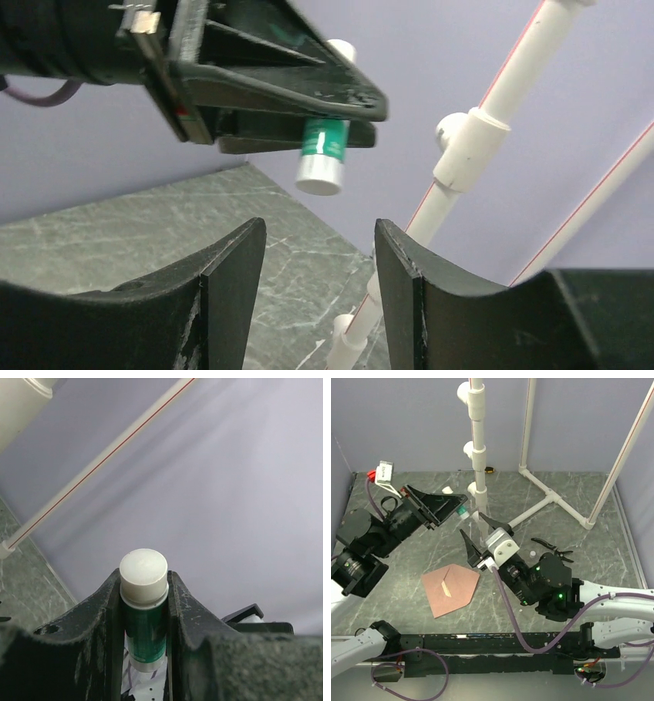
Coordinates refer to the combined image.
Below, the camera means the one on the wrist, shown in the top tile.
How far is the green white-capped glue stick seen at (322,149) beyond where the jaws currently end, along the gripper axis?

1.8 cm

